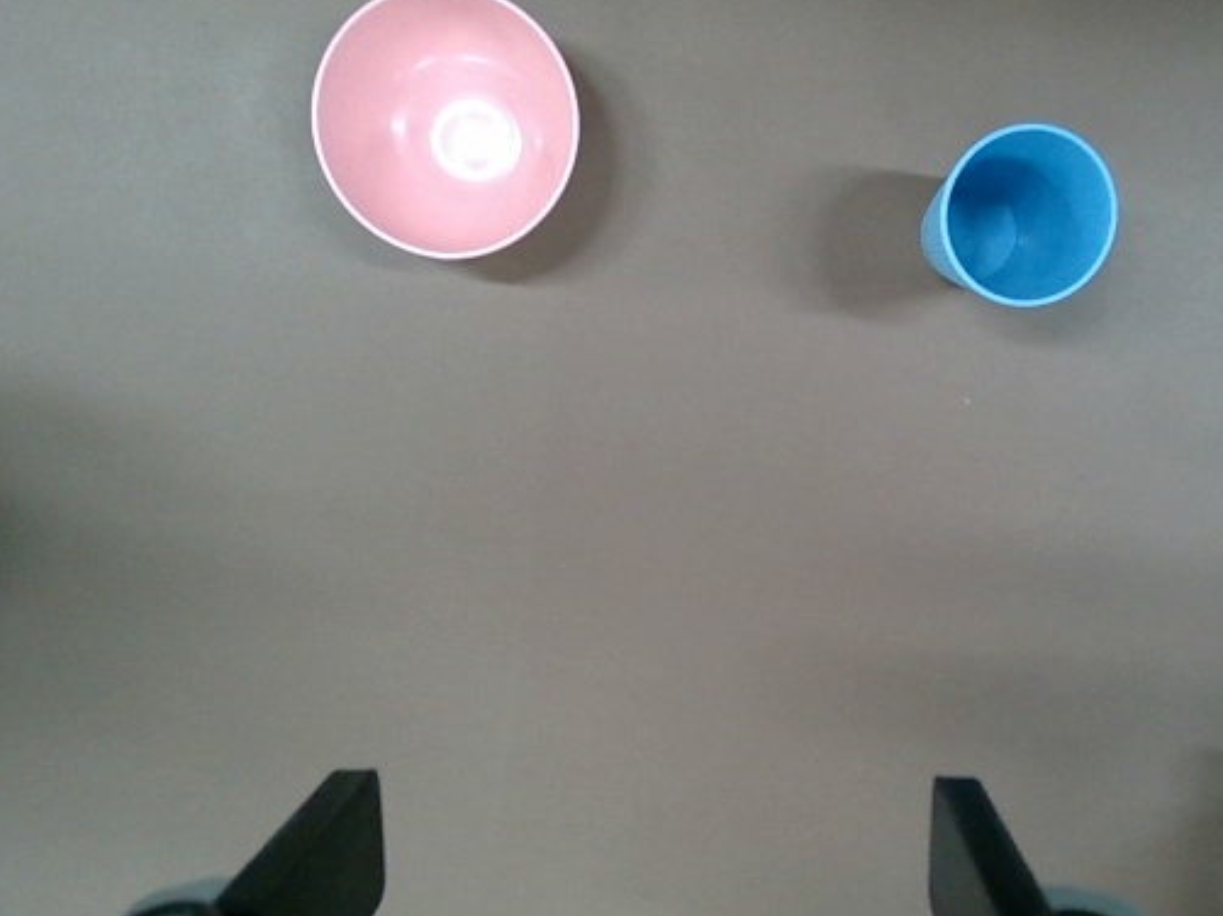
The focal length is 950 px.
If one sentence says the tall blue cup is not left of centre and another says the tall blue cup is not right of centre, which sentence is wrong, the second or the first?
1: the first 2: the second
2
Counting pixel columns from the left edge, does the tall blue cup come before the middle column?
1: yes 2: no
2
